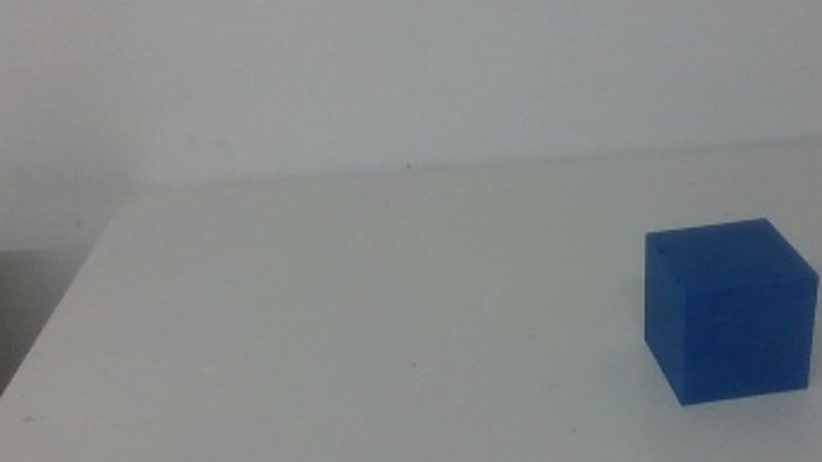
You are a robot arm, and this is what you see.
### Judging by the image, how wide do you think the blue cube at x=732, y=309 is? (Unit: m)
0.069

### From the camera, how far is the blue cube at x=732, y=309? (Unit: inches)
15.6

